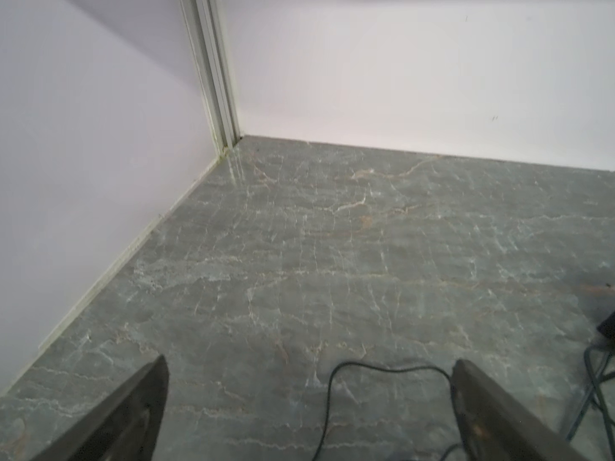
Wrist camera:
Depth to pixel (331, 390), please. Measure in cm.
19.5 cm.
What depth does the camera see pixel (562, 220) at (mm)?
299 mm.
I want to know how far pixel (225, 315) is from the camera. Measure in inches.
9.3 in.
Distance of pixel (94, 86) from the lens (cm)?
27.4 cm.
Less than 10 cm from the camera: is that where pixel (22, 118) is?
No.
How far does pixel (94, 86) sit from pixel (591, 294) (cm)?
47.9 cm.
